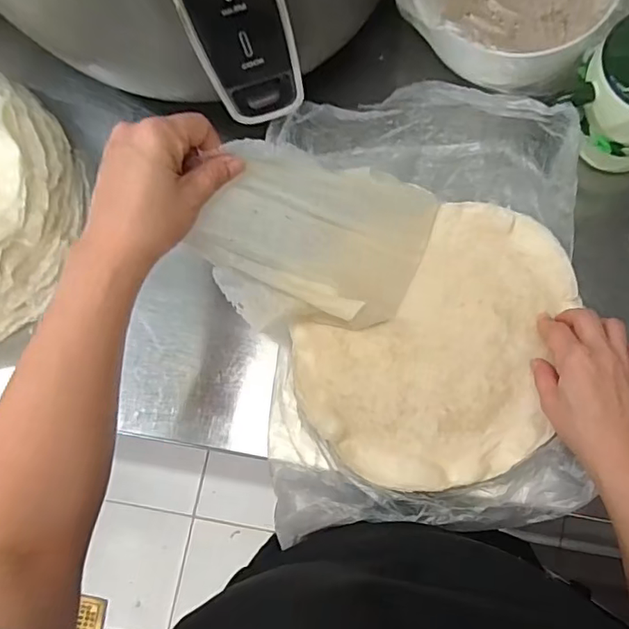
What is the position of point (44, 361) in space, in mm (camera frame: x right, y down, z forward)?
(-156, 34, 345)

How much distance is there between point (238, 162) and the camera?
0.424 metres

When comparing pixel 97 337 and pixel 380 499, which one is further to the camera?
pixel 380 499

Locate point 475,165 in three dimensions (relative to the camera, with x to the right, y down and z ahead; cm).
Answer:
(15.1, -13.2, 49.1)

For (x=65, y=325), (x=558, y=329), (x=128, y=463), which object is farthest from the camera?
(x=128, y=463)

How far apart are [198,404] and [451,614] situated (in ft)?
1.080

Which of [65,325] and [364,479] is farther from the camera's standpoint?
[364,479]

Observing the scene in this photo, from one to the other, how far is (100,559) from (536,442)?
3.635 ft

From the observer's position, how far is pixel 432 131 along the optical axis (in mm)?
493

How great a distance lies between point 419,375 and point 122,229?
0.241 meters

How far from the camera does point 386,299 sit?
0.467 metres

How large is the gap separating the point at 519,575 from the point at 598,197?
0.386 m

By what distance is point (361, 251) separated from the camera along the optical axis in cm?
46.7

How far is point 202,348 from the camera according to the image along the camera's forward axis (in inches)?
19.66

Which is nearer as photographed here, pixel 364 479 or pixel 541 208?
pixel 364 479

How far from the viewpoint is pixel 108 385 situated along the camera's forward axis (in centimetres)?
36.3

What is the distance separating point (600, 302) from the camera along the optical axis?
453mm

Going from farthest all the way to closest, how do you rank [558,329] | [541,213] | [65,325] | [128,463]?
[128,463]
[541,213]
[558,329]
[65,325]

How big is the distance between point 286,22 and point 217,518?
114.7 cm

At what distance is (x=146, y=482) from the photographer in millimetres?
1246

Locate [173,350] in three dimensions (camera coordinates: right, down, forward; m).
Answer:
(-0.122, 0.039, 0.503)

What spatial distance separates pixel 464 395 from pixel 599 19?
0.326m

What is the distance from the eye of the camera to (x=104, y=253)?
368mm
